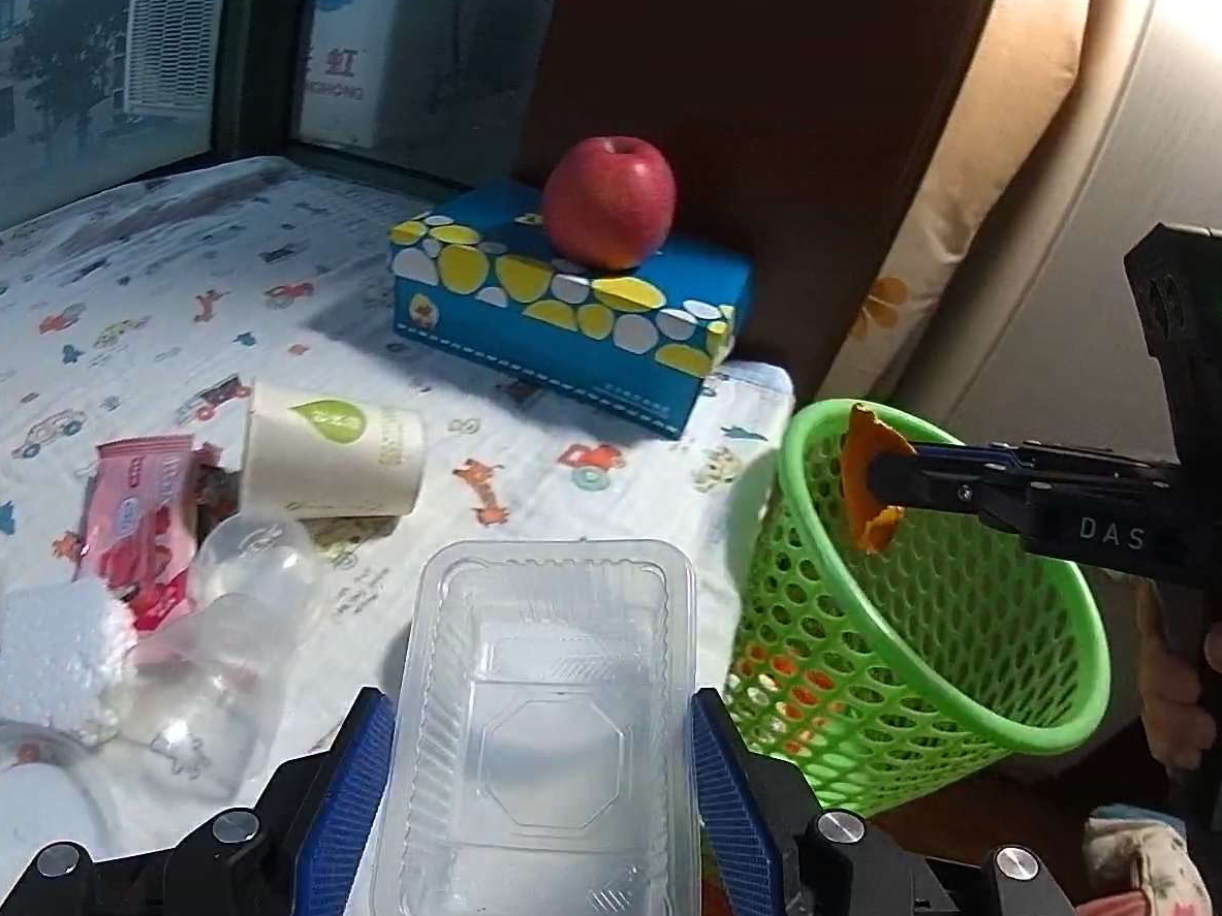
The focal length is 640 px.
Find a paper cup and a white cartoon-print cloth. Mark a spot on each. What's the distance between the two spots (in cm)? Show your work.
Paper cup: at (319, 458), depth ≈ 26.2 cm
White cartoon-print cloth: at (130, 313), depth ≈ 40.3 cm
Gap across the image ≈ 26.9 cm
Depth gap = 40.3 − 26.2 = 14.1 cm
Total distance = √(gap across the image² + depth gap²) = √(26.9² + 14.1²) = 30.4 cm
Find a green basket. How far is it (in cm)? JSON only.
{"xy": [894, 672], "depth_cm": 26.9}
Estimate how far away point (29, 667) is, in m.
0.191
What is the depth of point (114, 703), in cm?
20.2
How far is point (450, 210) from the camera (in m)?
0.405
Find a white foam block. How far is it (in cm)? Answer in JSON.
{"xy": [67, 639], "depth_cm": 19.9}
